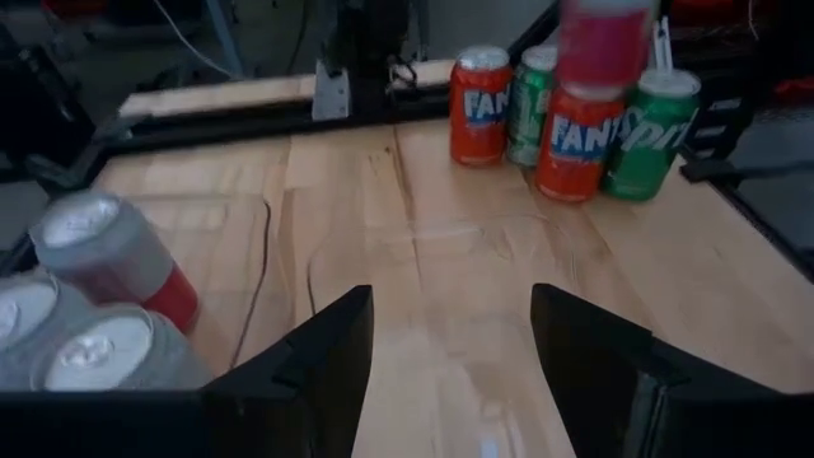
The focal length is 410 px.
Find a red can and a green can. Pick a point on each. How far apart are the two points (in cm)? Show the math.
Red can: at (481, 70), depth: about 41.2 cm
Green can: at (532, 84), depth: about 41.2 cm
Offset in the image plane: about 5.3 cm
Depth offset = 41.2 - 41.2 = 0.0 cm
Distance = sqrt(offset in the image plane^2 + depth offset^2) = sqrt(5.3^2 + 0.0^2) = 5.3 cm
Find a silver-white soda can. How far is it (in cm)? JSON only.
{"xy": [125, 351], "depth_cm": 20.4}
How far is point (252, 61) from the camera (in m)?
2.66
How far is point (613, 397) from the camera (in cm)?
6.9
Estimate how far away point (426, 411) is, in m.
0.30
